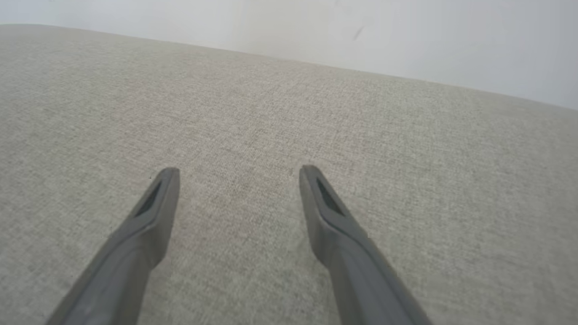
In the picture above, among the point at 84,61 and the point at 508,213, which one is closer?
the point at 508,213

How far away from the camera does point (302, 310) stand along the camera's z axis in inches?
3.48

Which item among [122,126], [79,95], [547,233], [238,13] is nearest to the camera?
[547,233]

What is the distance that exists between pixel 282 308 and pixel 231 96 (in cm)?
14.3

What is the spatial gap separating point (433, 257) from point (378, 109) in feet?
0.38

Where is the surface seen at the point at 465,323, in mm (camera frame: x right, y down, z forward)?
(51, 47, 92)

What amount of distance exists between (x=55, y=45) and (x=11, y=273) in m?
0.26

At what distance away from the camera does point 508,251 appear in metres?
0.11

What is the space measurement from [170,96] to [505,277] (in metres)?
0.19

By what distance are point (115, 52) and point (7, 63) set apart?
3.21 inches

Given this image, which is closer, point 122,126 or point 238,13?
point 122,126

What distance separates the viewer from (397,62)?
418 millimetres

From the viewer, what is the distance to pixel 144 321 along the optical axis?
8.0 centimetres

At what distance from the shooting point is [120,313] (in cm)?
6.0

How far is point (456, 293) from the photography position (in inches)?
3.89

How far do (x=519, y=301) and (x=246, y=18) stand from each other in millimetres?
450

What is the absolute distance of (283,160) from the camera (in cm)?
14.1

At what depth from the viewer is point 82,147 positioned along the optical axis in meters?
0.13

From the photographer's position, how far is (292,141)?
15.4 cm

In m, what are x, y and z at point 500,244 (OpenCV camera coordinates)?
(0.076, 0.030, 0.116)

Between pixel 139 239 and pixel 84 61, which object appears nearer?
pixel 139 239

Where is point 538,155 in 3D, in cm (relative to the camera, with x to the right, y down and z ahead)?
(12.8, -0.3, 16.8)

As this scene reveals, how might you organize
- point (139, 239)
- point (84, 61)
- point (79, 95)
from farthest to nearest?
point (84, 61), point (79, 95), point (139, 239)
